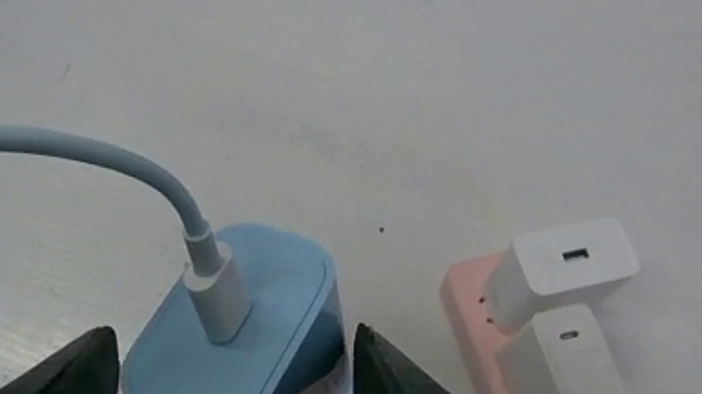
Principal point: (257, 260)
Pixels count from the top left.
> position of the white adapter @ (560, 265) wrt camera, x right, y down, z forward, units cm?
(13.9, 0.2, 32.7)
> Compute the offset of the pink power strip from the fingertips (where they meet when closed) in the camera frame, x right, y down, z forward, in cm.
(11.6, -0.4, 23.5)
